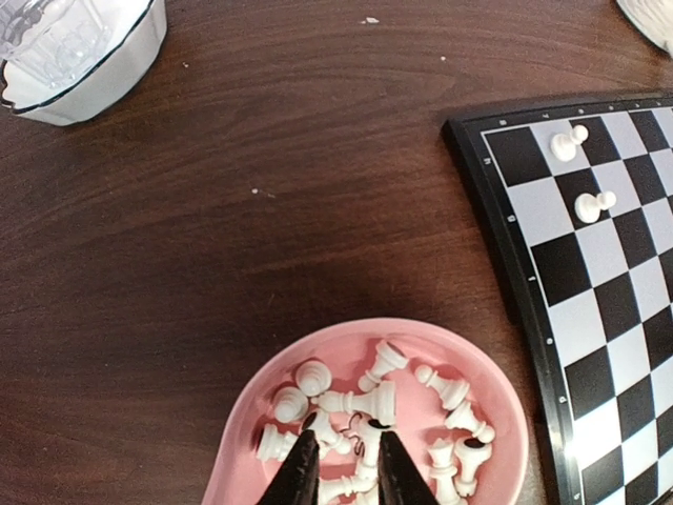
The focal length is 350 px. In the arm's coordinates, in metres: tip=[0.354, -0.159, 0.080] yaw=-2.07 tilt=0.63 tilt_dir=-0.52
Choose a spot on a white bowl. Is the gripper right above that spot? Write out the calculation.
White bowl: at (139, 21)
Where the gripper would land: (347, 408)
Gap right in the image ≈ -0.122 m
Gap up in the image ≈ 0.201 m
Image right, in the arm's axes = (cos(yaw), sin(yaw)) = (cos(-2.07), sin(-2.07)) = (-0.479, -0.878)
Image up, in the arm's axes = (-sin(yaw), cos(yaw)) = (0.878, -0.479)
Move = gap right × image right + gap up × image up = -0.122 × (-0.479, -0.878) + 0.201 × (0.878, -0.479) = (0.235, 0.011) m
Goal = tip + move = (0.354, -0.159) + (0.235, 0.011) = (0.589, -0.148) m
Length of the move = √(0.235² + 0.011²) = 0.235 m
Lined up (within 0.02 m)? 0.235 ≥ 0.02, so no
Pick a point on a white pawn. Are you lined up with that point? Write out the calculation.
White pawn: at (452, 391)
Where the gripper would land: (347, 408)
Gap right in the image ≈ 0.046 m
Gap up in the image ≈ 0.007 m
Image right, in the arm's axes = (cos(yaw), sin(yaw)) = (cos(-2.07), sin(-2.07)) = (-0.479, -0.878)
Image up, in the arm's axes = (-sin(yaw), cos(yaw)) = (0.878, -0.479)
Move = gap right × image right + gap up × image up = 0.046 × (-0.479, -0.878) + 0.007 × (0.878, -0.479) = (-0.016, -0.044) m
Goal = tip + move = (0.354, -0.159) + (-0.016, -0.044) = (0.338, -0.203) m
Length of the move = √((-0.016)² + (-0.044)²) = 0.047 m
Lined up (within 0.02 m)? 0.047 ≥ 0.02, so no
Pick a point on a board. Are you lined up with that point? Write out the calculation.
Board: at (587, 288)
Where the gripper would land: (347, 408)
Gap right in the image ≈ 0.126 m
Gap up in the image ≈ 0.051 m
Image right, in the arm's axes = (cos(yaw), sin(yaw)) = (cos(-2.07), sin(-2.07)) = (-0.479, -0.878)
Image up, in the arm's axes = (-sin(yaw), cos(yaw)) = (0.878, -0.479)
Move = gap right × image right + gap up × image up = 0.126 × (-0.479, -0.878) + 0.051 × (0.878, -0.479) = (-0.016, -0.135) m
Goal = tip + move = (0.354, -0.159) + (-0.016, -0.135) = (0.338, -0.294) m
Length of the move = √((-0.016)² + (-0.135)²) = 0.136 m
Lined up (within 0.02 m)? 0.136 ≥ 0.02, so no
